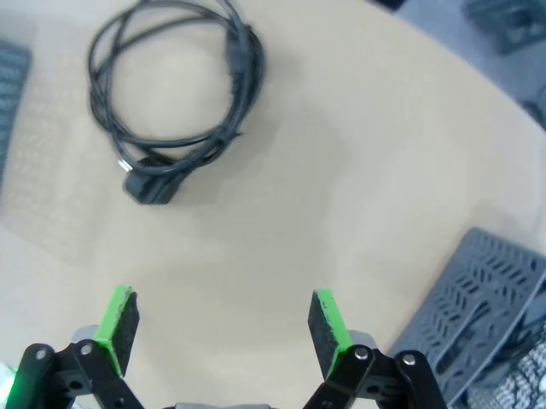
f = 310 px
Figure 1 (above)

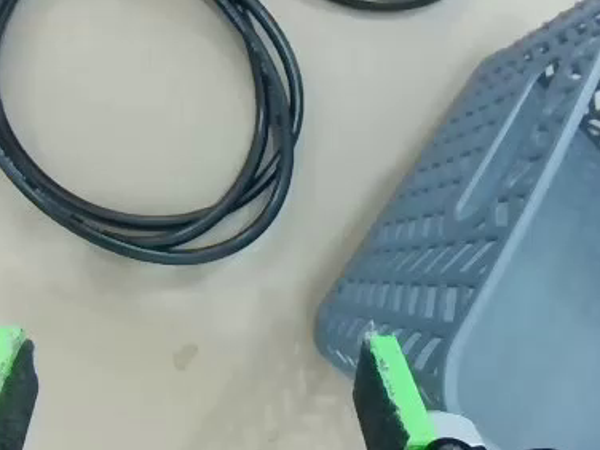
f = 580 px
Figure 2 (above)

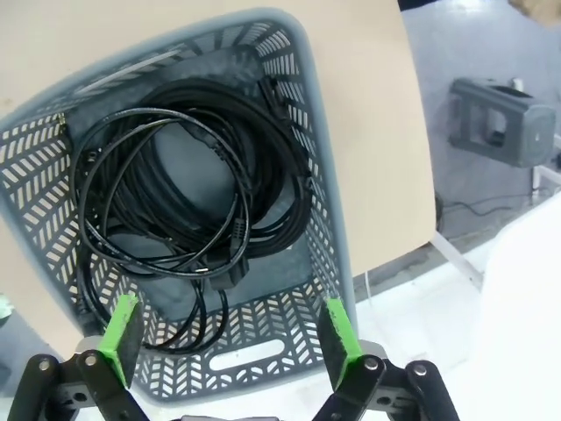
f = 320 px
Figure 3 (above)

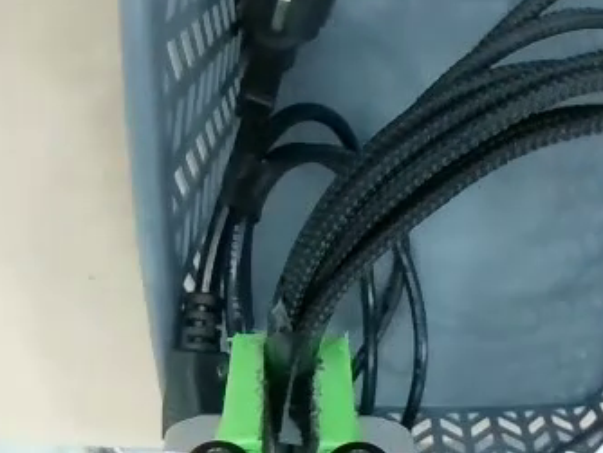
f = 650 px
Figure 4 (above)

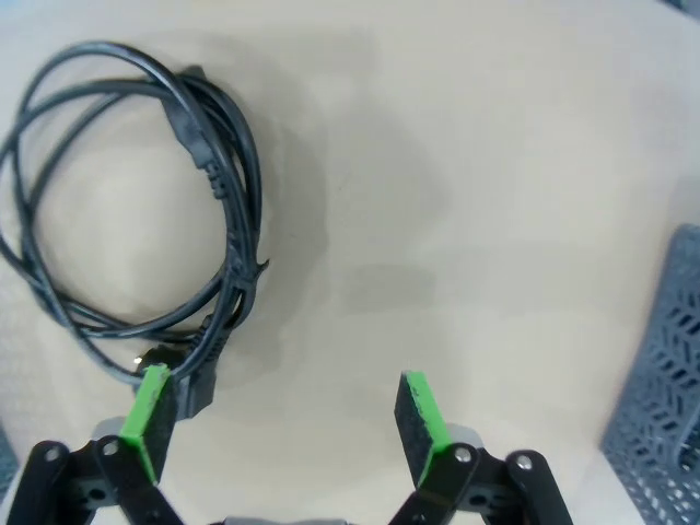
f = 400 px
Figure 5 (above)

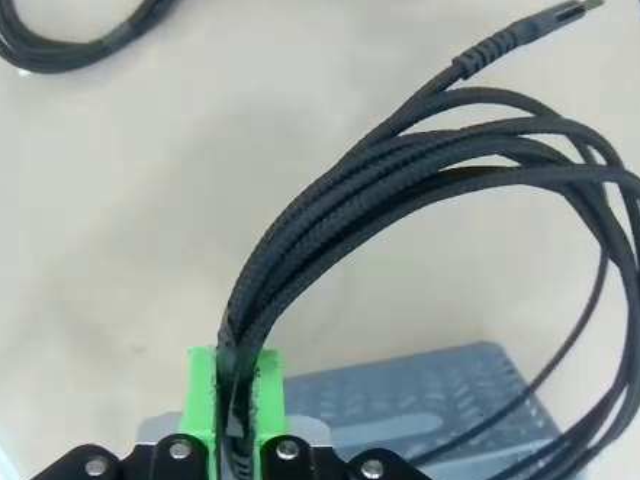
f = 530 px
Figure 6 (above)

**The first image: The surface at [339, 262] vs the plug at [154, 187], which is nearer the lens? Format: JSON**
{"value": "plug at [154, 187]"}

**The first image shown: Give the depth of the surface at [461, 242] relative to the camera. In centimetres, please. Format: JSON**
{"value_cm": 29.9}

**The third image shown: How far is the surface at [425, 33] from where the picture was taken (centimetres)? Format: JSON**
{"value_cm": 106.1}

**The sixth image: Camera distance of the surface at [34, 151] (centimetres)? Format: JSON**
{"value_cm": 33.0}

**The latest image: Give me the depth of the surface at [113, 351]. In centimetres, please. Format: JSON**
{"value_cm": 37.1}

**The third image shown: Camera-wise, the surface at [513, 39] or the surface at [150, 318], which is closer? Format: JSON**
{"value": "surface at [150, 318]"}

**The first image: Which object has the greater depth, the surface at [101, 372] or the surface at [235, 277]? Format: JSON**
{"value": "surface at [235, 277]"}

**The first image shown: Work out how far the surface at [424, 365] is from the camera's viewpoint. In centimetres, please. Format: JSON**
{"value_cm": 8.3}

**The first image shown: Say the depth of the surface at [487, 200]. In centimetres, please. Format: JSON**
{"value_cm": 28.9}

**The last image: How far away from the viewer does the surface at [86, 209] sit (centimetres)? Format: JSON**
{"value_cm": 34.0}

